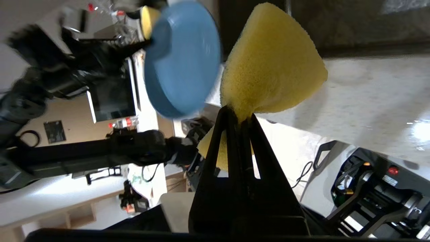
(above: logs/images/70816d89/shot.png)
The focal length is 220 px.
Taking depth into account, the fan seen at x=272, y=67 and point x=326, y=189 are 43 inches apart.
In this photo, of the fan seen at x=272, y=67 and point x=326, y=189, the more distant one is point x=326, y=189.
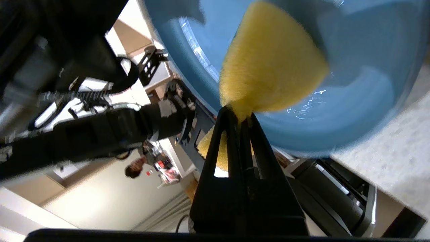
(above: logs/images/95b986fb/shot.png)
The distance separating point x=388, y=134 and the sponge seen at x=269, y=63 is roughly 4 inches.
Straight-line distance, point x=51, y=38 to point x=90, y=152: 10 inches.
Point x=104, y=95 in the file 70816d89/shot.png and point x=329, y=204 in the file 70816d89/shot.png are 55 inches apart.
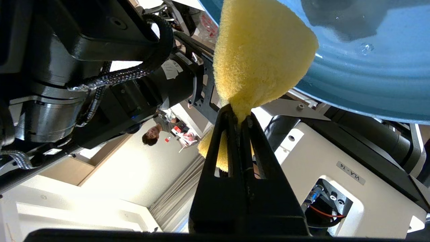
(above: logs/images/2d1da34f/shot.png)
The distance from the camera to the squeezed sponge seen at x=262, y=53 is 4 inches.
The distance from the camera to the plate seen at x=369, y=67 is 6 inches.
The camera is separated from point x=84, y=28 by 4 inches.
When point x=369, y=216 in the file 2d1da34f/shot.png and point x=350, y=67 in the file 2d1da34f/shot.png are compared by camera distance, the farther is point x=369, y=216 in the file 2d1da34f/shot.png.
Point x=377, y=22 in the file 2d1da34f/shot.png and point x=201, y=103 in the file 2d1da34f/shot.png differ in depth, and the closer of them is point x=377, y=22 in the file 2d1da34f/shot.png.
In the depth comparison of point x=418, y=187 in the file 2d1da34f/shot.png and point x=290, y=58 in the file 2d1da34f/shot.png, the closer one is point x=290, y=58 in the file 2d1da34f/shot.png.
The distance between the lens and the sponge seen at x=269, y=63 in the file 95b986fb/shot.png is 5 inches.
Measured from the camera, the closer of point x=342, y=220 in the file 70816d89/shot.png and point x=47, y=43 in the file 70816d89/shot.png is point x=47, y=43 in the file 70816d89/shot.png.
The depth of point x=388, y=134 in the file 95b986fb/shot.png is 5 inches.
